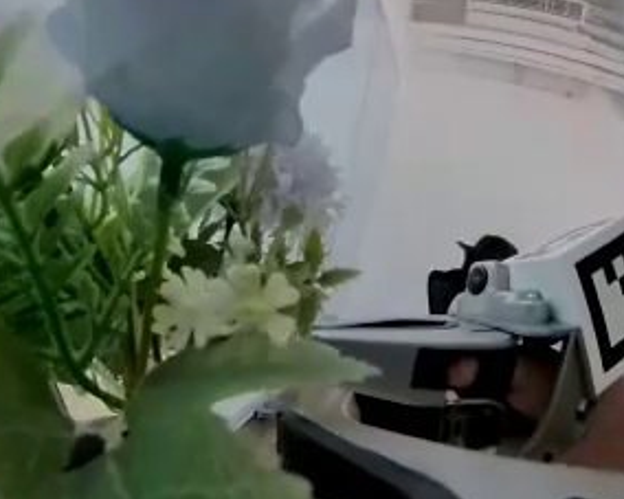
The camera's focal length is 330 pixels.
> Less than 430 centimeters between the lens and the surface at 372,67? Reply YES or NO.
YES
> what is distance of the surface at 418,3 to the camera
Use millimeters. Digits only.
2644
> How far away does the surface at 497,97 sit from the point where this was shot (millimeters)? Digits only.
2646
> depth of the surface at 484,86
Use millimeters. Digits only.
2698
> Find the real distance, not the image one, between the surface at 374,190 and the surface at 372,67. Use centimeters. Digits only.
107.3
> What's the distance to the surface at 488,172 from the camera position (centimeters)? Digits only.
254.6
